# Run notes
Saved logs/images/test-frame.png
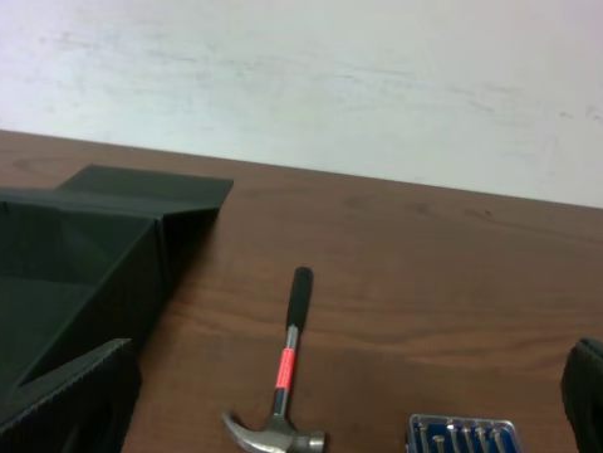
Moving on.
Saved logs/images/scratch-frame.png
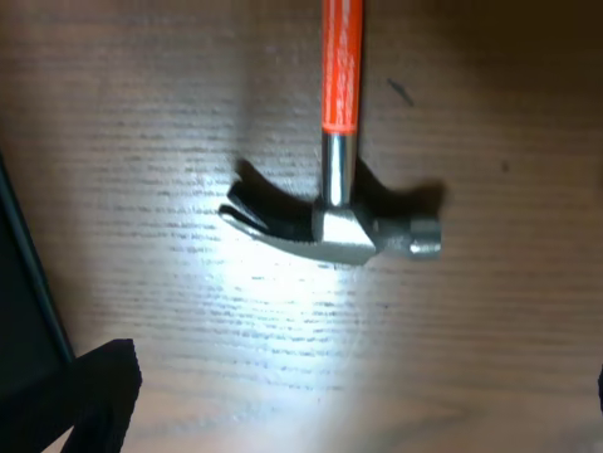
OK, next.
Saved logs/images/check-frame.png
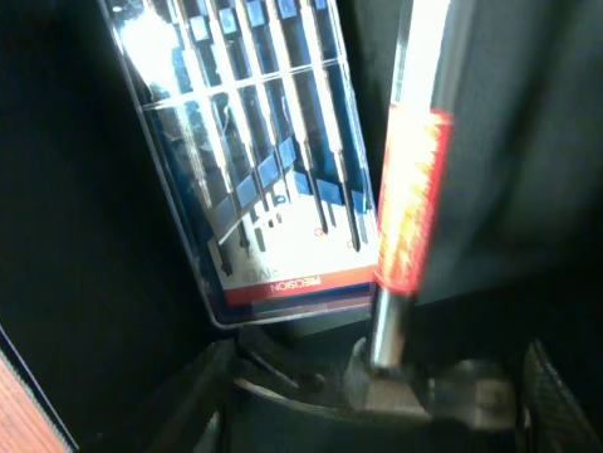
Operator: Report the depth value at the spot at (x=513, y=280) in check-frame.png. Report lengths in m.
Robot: 0.154
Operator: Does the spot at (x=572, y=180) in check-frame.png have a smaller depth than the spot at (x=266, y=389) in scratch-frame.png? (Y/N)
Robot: Y
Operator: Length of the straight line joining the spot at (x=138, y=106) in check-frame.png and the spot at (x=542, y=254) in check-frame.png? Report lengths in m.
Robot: 0.156
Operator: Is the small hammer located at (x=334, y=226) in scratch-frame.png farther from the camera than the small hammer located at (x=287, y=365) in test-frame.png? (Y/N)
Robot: N
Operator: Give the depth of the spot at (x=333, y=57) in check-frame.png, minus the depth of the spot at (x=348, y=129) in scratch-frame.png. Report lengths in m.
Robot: 0.023
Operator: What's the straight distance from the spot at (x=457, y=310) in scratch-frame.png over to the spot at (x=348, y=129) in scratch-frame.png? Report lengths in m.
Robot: 0.083
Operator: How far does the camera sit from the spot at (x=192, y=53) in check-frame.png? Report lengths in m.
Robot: 0.137
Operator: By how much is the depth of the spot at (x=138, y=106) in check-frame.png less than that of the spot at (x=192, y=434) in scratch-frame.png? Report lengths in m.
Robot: 0.054
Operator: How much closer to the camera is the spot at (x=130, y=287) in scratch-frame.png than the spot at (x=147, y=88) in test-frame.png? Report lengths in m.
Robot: 0.439
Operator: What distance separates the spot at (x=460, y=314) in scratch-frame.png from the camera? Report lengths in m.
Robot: 0.149
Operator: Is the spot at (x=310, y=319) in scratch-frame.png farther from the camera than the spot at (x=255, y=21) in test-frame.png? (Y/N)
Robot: N
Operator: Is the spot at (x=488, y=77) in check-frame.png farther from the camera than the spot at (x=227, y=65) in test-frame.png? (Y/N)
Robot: N
